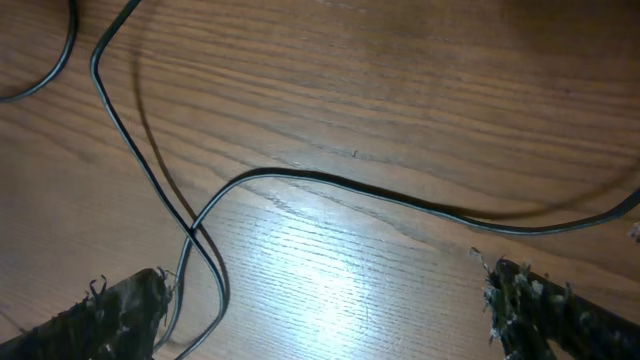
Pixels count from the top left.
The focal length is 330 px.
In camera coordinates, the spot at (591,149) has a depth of 0.18 m.
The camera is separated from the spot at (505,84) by 0.18 m.
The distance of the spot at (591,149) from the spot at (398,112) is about 0.11 m.
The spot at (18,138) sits 0.27 m from the camera.
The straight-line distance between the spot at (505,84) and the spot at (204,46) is 0.19 m.
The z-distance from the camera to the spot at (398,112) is 0.20 m.
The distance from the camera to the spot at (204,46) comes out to 0.22 m.
